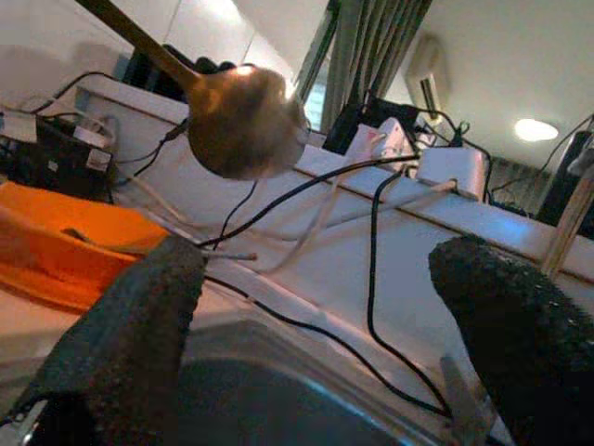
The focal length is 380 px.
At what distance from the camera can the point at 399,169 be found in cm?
48.8

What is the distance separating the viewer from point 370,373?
0.416 m

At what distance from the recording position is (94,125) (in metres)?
0.728

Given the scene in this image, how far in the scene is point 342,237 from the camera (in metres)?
0.463

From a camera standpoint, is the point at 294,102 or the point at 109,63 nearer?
the point at 294,102

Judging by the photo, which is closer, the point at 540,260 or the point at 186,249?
the point at 186,249

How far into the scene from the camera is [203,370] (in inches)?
12.94

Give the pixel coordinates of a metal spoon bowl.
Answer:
(242, 121)

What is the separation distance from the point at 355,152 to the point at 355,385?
1.003ft

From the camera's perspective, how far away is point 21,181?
568mm

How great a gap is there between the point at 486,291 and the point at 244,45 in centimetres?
116.2

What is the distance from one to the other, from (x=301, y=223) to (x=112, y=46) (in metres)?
0.633

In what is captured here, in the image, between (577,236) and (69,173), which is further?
(69,173)

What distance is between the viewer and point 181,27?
2.985 feet

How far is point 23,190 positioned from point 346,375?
1.263 ft

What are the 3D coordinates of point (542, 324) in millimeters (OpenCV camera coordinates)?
(45, 19, 67)

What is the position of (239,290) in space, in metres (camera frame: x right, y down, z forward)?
(-0.070, 0.090, 0.486)

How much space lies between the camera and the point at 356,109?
1.786ft
